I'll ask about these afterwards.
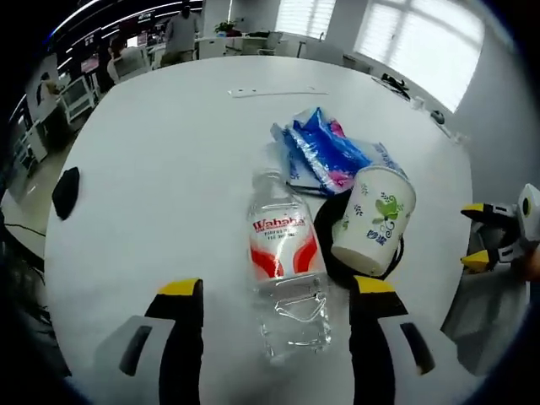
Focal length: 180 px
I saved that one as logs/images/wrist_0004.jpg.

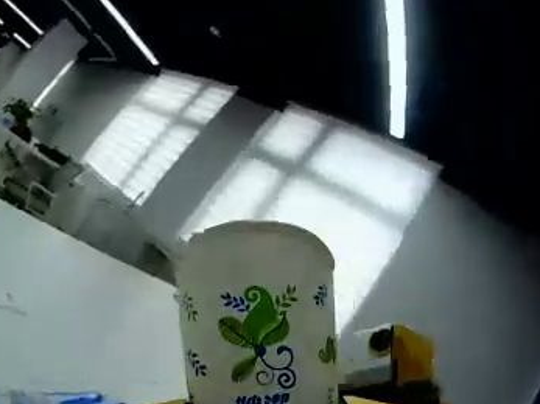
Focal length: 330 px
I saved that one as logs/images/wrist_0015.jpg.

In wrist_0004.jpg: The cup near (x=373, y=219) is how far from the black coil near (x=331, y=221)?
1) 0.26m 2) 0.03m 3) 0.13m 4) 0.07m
4)
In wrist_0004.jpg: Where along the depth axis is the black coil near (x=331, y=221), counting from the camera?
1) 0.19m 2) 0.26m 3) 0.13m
1)
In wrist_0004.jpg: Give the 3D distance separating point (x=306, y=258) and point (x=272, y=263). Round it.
0.02m
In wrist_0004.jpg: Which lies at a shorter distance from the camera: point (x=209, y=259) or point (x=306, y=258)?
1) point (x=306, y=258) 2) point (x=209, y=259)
1)
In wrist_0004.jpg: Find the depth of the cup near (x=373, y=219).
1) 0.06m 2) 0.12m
2)
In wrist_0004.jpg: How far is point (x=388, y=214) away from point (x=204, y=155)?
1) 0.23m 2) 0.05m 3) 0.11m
1)
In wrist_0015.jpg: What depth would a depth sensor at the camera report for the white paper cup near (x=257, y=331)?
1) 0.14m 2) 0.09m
2)
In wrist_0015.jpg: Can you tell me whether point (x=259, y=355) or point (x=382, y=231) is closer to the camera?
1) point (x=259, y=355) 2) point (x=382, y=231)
1)
